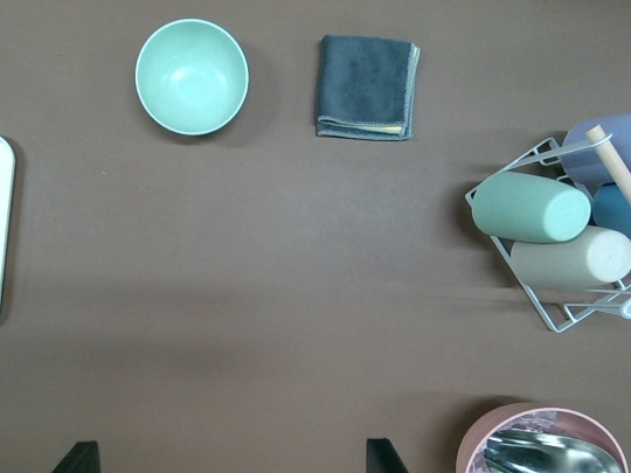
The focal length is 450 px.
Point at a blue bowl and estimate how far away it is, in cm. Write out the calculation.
Position in the image: (193, 69)
Edges: (136, 77), (248, 77)
Apparent size = 248 - 136 = 112 px
True size ≈ 13.7 cm
Depth = focal length × true size / apparent size = 450 × 13.7 / 112 = 55.0 cm
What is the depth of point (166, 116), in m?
0.566
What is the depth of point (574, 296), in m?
0.600
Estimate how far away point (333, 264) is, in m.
0.607
